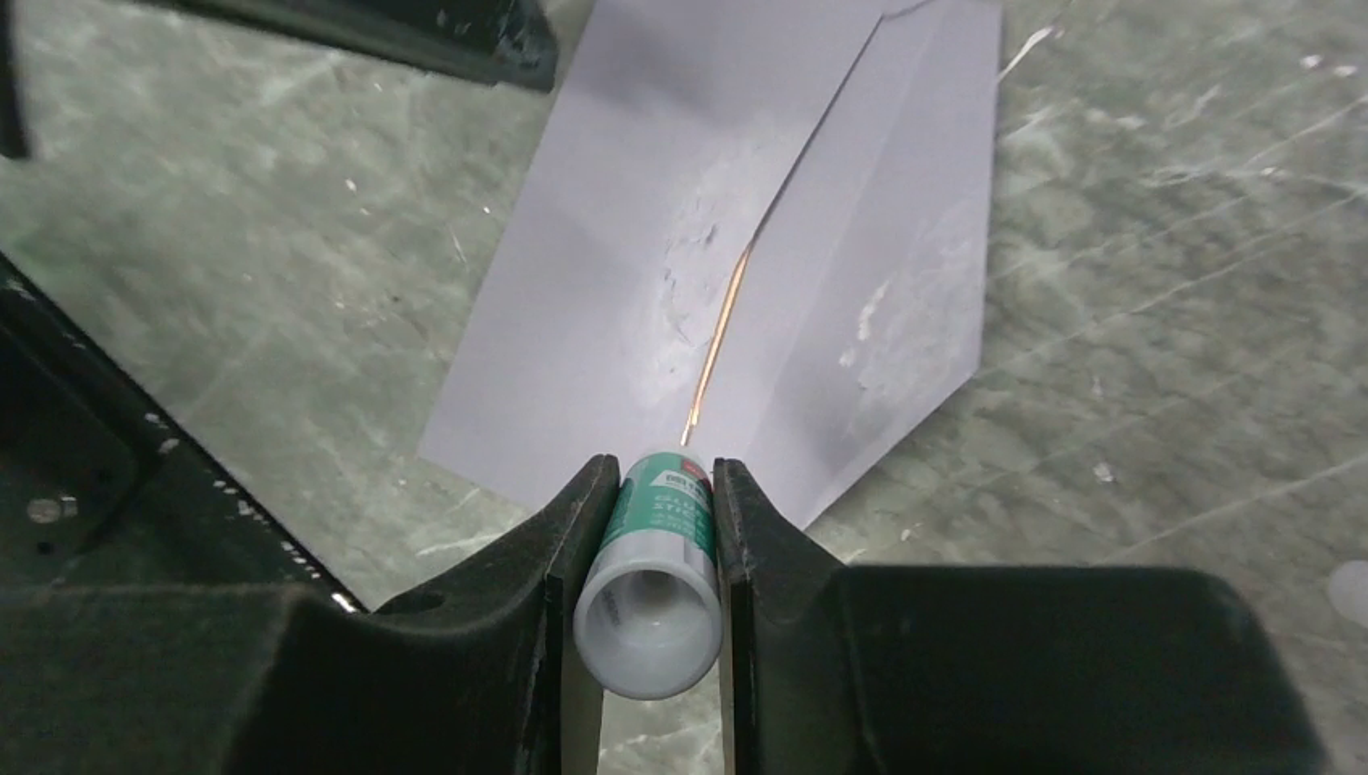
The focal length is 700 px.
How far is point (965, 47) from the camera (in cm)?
23.1
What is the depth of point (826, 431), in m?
0.244
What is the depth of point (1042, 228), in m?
0.233
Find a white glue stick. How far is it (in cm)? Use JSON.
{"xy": [647, 609], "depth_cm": 10.3}
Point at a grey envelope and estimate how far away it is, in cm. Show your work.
Location: (710, 81)
Edges: (504, 235), (982, 269)
Size in pixels = sqrt((982 - 504)^2 + (269 - 235)^2) = 479 px
Physical size: about 16.4 cm
Depth = focal length * physical size / size in pixels = 700 * 16.4 / 479 = 24.0 cm
